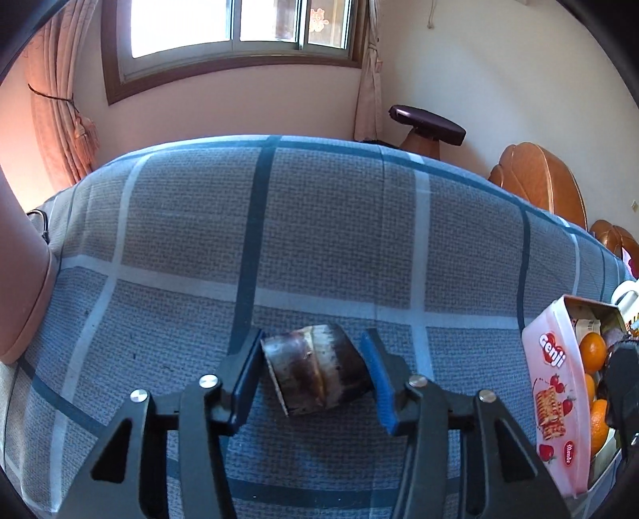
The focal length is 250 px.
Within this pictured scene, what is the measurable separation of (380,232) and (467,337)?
0.297ft

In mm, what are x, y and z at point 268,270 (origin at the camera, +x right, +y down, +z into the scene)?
(-25, -1, 139)

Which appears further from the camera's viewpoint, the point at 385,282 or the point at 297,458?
the point at 385,282

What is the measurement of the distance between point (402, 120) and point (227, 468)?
1.863m

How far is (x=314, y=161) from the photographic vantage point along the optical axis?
14.3 centimetres

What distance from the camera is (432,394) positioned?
0.067 metres

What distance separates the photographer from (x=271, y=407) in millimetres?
103

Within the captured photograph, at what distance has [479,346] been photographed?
12.9 centimetres

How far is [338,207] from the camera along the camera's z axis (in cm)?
14.3

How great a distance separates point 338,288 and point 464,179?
126 mm

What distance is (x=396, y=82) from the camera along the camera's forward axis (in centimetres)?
159.5

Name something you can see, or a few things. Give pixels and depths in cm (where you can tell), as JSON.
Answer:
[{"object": "blue checked cloth", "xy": [320, 239], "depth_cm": 14.3}, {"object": "pink kettle", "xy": [19, 288]}]

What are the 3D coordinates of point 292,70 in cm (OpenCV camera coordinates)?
(-10.9, -114.8, 102.5)

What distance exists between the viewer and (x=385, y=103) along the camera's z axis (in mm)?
1799

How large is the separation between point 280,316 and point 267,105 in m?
1.325

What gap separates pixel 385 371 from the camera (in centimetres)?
8.2

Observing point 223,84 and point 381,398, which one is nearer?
point 381,398

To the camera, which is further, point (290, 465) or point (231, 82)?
point (231, 82)
